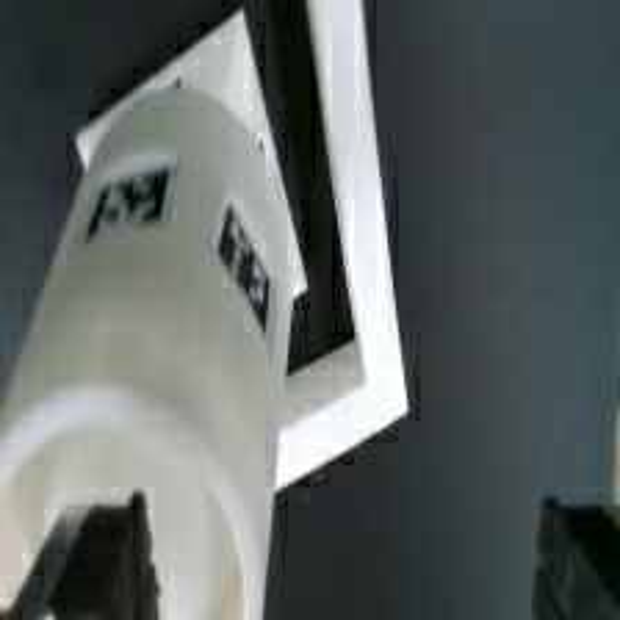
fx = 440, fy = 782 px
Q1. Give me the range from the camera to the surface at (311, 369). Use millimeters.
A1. 258 millimeters

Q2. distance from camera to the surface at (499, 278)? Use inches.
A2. 10.5 inches

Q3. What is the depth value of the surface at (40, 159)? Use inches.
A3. 8.5 inches

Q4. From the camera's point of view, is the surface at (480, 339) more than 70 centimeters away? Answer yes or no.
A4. No

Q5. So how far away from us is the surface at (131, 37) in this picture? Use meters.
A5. 0.208 meters

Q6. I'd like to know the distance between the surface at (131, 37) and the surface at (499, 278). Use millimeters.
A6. 216 millimeters

